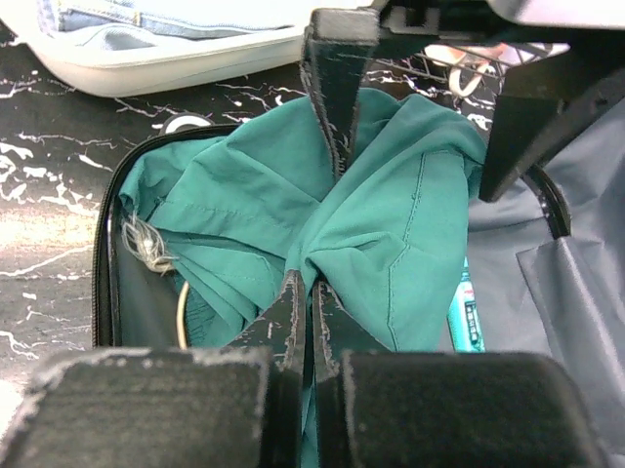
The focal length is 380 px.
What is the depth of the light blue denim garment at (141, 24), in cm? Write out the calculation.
Actual size ≈ 20.1 cm
Opposite edges: (39, 24), (290, 24)
Size in pixels = 290 − 39 = 251 px
Distance from the camera = focal length × actual size / size in pixels = 380 × 20.1 / 251 = 30.4 cm
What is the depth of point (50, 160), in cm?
30.8
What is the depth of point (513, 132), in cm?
20.2
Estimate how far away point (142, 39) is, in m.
0.308
